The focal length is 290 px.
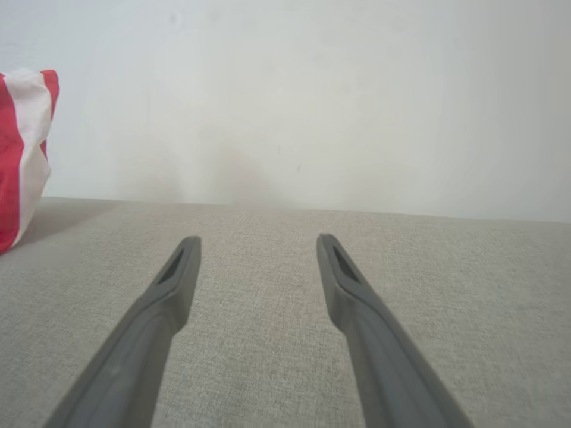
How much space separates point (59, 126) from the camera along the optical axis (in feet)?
1.89

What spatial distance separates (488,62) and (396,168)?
168 millimetres

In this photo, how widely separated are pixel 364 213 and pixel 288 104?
0.23m

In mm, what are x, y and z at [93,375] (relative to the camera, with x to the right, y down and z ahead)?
(-39, 33, 54)

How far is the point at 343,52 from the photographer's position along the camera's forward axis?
0.42m

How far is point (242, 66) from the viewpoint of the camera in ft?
1.49

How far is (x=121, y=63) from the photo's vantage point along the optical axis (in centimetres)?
49.4

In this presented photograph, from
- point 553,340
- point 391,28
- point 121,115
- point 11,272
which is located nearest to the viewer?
point 553,340

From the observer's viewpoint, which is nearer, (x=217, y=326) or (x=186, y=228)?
(x=217, y=326)

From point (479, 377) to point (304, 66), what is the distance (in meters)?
0.42

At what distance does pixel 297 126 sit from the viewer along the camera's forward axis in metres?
0.47

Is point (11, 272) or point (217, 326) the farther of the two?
point (11, 272)

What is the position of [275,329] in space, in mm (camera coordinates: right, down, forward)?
(-7, 74, 183)

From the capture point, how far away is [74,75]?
0.52m

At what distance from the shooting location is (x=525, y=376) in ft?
0.49

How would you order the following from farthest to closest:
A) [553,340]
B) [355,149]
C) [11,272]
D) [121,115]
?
[121,115] → [355,149] → [11,272] → [553,340]

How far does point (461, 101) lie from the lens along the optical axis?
410mm

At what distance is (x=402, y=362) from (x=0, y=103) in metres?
0.41

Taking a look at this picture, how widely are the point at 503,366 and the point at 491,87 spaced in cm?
37.4

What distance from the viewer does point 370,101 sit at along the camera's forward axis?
1.425ft

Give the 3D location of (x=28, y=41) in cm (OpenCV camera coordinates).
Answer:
(-47.6, -32.1, 51.5)

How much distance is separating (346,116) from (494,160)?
21.9 cm

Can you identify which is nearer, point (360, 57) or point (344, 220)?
point (344, 220)
